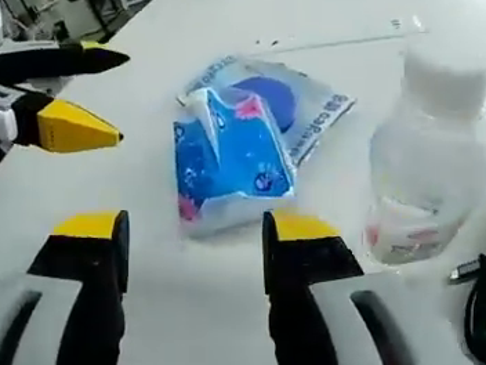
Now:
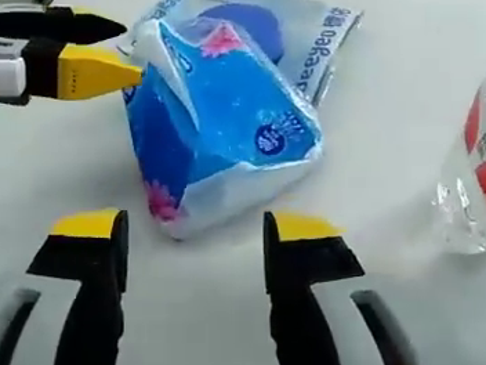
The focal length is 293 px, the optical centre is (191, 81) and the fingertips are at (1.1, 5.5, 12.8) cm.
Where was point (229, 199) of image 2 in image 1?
[230, 214]
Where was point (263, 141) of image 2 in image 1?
[258, 182]
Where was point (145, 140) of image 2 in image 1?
[185, 164]
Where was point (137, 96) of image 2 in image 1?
[184, 137]
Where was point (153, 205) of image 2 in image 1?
[183, 207]
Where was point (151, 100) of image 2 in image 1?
[193, 141]
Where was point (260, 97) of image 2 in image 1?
[264, 153]
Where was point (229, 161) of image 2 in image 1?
[233, 189]
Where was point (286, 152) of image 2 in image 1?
[271, 191]
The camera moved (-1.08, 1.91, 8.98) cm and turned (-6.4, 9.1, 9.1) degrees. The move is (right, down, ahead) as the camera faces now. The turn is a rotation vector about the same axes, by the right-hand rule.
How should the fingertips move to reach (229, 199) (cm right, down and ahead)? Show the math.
In image 1: (230, 214)
Lens distortion: too large to triangulate
Depth by eye ≈ 14.3 cm
Right of the camera ≈ 2.0 cm
Down from the camera ≈ 6.1 cm
From the fingertips = (right, down, depth) − fingertips = (2.0, 6.1, 14.3) − (1.1, 5.5, 12.8) = (0.9, 0.6, 1.5) cm
Would closing now pinch that exact spot? no
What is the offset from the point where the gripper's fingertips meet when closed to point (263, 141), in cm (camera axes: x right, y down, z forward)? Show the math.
In image 1: (258, 182)
Lens distortion: too large to triangulate
Depth by eye ≈ 15.0 cm
Right of the camera ≈ 3.8 cm
Down from the camera ≈ 3.2 cm
From the fingertips = (right, down, depth) − fingertips = (3.8, 3.2, 15.0) − (1.1, 5.5, 12.8) = (2.7, -2.3, 2.2) cm
Would closing now pinch that exact spot? no
